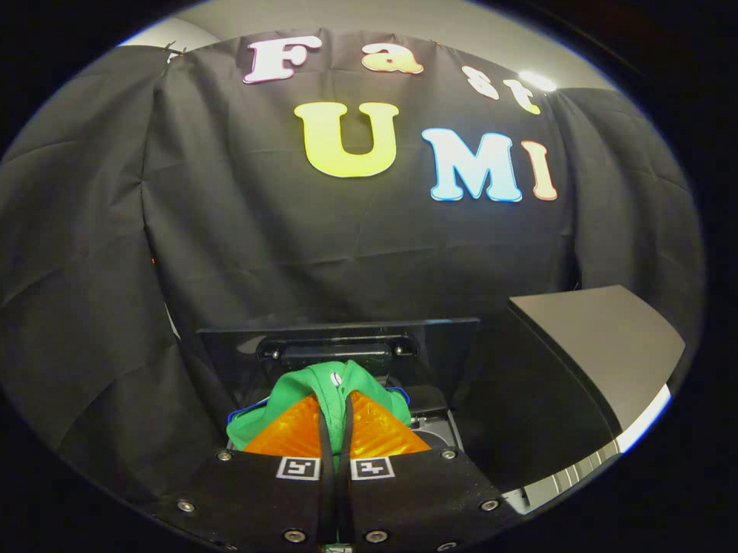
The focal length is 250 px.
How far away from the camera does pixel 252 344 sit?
27.4 cm

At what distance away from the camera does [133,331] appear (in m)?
0.380

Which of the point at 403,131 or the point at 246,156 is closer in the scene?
the point at 246,156

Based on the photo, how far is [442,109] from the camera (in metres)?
0.692

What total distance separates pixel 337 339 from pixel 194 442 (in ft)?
2.423

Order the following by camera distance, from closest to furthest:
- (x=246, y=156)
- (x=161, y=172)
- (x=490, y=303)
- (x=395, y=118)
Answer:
(x=161, y=172), (x=246, y=156), (x=395, y=118), (x=490, y=303)

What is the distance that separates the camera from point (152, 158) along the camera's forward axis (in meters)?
0.405

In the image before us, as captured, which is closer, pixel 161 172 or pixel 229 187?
pixel 161 172

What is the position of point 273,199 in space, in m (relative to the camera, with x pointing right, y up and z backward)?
(-0.273, 0.263, -0.666)

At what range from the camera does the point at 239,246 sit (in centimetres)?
66.1

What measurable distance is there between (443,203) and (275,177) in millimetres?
548

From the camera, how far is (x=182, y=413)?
0.472 metres

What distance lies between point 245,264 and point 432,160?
718 mm

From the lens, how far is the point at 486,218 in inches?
32.74

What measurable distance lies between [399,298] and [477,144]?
719mm

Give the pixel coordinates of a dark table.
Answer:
(601,338)

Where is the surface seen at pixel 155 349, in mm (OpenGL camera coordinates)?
(-541, -213, -446)

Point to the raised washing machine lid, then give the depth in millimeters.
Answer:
(335, 338), 288 millimeters

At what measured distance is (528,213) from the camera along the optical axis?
2.774 feet
